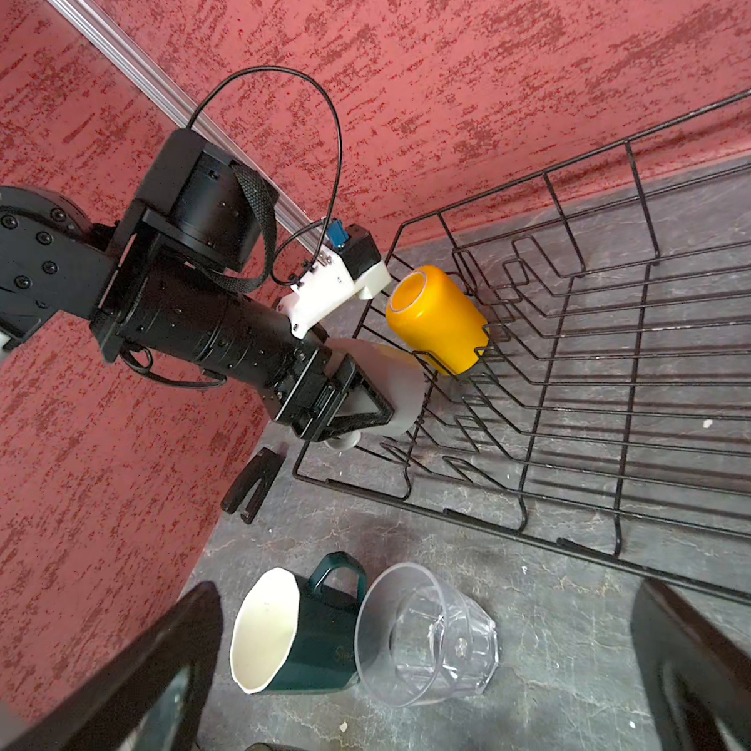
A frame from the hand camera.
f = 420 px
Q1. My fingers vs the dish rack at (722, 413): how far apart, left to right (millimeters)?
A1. 231 to the right

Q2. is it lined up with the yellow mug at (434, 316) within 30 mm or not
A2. No.

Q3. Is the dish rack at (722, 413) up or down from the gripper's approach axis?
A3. down

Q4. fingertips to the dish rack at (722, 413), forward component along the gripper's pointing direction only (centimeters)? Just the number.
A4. 21.6

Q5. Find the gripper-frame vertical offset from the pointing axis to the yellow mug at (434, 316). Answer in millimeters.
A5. 59 down

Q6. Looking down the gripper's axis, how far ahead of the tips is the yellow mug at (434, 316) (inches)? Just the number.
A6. 13.4

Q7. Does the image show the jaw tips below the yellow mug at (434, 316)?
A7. Yes.

